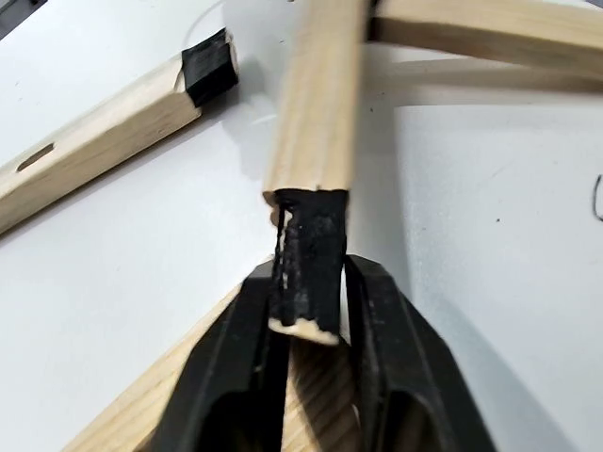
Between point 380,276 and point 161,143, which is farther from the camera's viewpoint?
point 161,143

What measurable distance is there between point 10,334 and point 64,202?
7.8 cm

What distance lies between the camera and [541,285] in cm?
9.0

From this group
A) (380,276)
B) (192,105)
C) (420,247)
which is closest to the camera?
(380,276)

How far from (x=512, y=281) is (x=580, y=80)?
9.0 centimetres

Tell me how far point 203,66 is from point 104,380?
0.158m

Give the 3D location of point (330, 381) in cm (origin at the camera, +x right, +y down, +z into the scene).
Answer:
(0.6, 4.1, 8.6)

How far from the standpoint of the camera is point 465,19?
107mm

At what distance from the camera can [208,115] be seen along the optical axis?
16.4 centimetres

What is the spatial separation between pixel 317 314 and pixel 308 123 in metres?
0.058

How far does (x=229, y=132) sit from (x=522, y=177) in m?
0.136

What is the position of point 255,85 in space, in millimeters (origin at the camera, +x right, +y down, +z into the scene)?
(-31, -90, 162)

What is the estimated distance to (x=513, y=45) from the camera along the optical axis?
0.107 m

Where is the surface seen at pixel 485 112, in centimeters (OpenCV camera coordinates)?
(7.2, -5.4, 11.8)

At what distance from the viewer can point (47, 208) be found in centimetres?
17.8

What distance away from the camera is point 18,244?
17.5 centimetres

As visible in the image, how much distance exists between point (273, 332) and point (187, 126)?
14.9 centimetres

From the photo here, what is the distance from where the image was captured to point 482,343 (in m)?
0.089

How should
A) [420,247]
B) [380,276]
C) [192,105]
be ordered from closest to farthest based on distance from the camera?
[380,276] → [420,247] → [192,105]

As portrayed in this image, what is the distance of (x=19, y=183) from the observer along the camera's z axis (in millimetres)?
162

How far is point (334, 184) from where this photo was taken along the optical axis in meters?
0.076

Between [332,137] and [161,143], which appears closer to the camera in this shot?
[332,137]

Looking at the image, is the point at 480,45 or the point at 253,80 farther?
the point at 253,80
